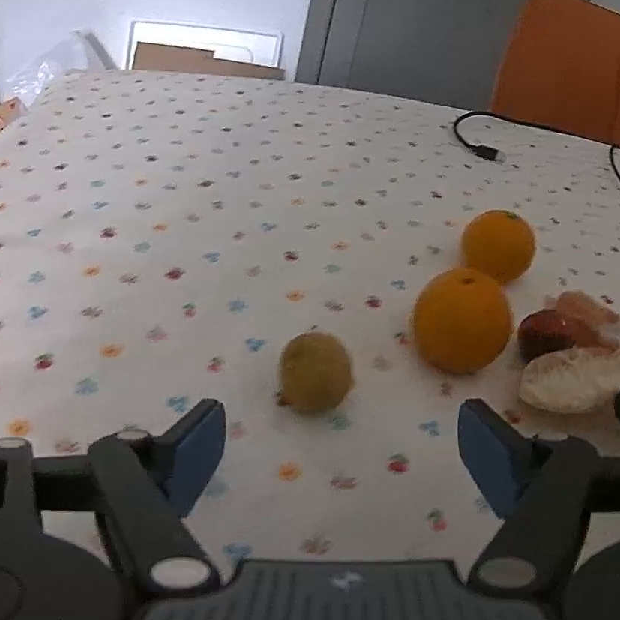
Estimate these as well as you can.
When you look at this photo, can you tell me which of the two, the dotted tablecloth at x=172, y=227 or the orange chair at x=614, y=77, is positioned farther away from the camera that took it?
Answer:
The orange chair
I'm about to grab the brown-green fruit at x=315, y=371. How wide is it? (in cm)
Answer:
About 2.5 cm
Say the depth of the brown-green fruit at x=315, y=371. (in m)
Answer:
About 0.183 m
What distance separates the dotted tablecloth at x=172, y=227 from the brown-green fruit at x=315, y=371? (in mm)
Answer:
About 125 mm
